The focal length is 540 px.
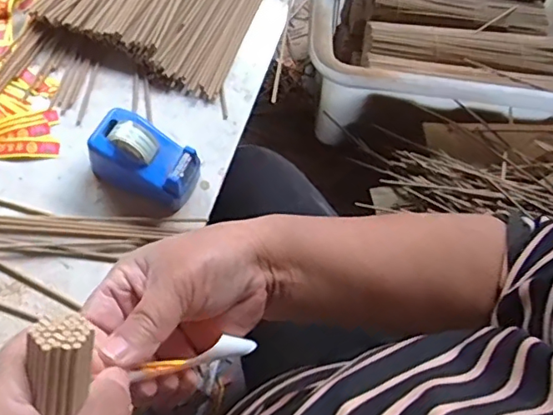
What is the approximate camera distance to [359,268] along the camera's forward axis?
341 mm

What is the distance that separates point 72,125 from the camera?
517 mm

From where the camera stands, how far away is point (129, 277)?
296 millimetres

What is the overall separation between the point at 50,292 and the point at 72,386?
0.265m

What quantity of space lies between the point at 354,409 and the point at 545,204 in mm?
568

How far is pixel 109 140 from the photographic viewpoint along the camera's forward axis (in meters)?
0.463

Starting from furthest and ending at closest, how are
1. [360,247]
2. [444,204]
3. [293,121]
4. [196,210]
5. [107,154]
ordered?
1. [293,121]
2. [444,204]
3. [196,210]
4. [107,154]
5. [360,247]

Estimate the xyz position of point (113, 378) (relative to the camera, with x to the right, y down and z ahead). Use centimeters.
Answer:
(-7.3, 7.3, 24.5)

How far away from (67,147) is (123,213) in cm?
8.9

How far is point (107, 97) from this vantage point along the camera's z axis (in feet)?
1.756

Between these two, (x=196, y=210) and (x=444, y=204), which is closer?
(x=196, y=210)

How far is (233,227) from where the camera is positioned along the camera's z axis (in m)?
0.315

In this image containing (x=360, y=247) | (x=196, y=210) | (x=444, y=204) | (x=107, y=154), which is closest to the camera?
(x=360, y=247)

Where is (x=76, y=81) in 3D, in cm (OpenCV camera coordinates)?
(-21.3, -13.3, 53.5)

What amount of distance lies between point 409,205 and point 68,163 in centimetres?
47.1

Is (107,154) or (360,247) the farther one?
(107,154)

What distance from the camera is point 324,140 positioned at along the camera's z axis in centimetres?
103.6

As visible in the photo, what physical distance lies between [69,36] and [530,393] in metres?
0.519

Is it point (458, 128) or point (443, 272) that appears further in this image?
point (458, 128)

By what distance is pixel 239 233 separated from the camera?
314mm

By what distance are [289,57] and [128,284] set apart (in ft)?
2.942

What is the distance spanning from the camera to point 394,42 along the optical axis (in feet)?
2.871

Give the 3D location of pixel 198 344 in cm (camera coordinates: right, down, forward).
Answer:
(-4.6, 7.4, 31.7)
